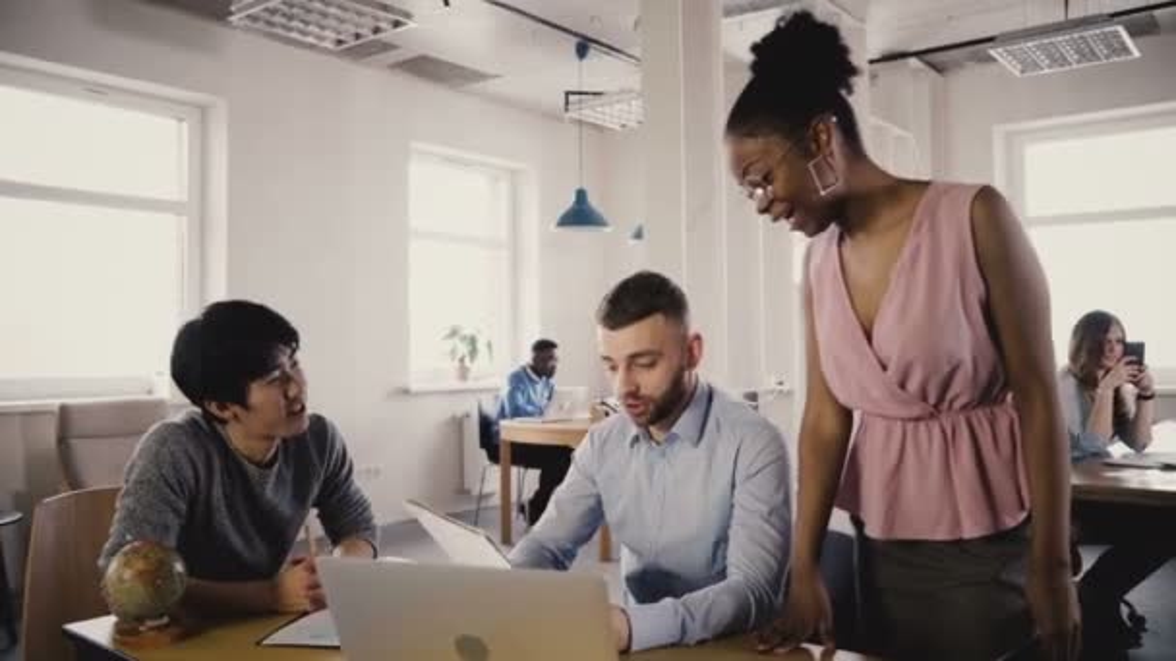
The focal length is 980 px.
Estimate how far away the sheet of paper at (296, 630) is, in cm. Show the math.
Edge pixels: (259, 642), (340, 642)
Actual size ≈ 11.8 cm
Size in the image = 340 - 259 = 81 px
Depth = focal length · actual size / size in the image = 980 · 11.8 / 81 = 142.8 cm
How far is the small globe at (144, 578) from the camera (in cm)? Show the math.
Edge pixels: (141, 540), (141, 626)
Actual size ≈ 12.6 cm
Size in the image = 626 - 540 = 86 px
Depth = focal length · actual size / size in the image = 980 · 12.6 / 86 = 143.6 cm
